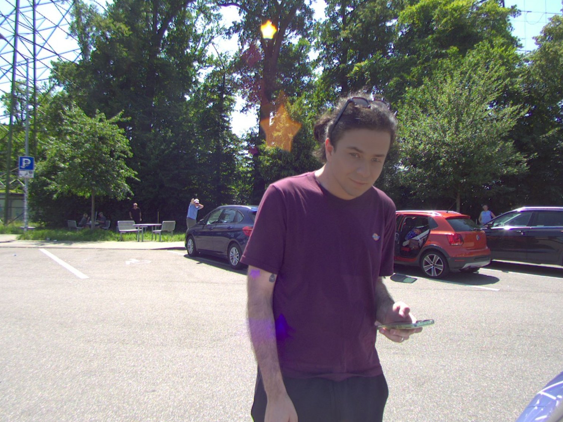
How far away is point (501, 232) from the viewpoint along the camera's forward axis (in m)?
10.3

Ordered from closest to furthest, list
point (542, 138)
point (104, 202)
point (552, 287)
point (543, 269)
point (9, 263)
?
point (552, 287), point (9, 263), point (543, 269), point (542, 138), point (104, 202)

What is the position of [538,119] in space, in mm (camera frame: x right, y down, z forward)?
(14285, -4924, 22092)

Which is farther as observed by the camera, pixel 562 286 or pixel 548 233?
pixel 548 233

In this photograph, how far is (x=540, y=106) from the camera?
865 inches

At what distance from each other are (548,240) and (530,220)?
2.00 ft

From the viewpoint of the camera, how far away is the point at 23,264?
9.21 meters

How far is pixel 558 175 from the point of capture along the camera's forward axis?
80.0ft

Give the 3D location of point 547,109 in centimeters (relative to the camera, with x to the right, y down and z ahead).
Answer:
(1490, -553, 2232)

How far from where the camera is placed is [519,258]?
10.0m

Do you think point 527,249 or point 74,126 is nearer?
point 527,249

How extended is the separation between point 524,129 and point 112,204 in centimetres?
2834

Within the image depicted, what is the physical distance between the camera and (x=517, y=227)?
32.8 ft

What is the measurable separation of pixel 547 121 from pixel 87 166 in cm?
2497

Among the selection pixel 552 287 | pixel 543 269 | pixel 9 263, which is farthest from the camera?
pixel 543 269

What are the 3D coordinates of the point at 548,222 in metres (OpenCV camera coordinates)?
(6.44, 0.27, 9.65)

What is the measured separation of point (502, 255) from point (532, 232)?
88 centimetres

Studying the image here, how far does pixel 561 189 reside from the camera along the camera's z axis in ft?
66.3

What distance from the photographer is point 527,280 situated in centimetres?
833

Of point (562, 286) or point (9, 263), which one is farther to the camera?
point (9, 263)

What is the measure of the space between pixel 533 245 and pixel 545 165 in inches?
551

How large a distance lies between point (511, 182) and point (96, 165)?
21.5 m

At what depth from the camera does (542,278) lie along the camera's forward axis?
8.79 meters
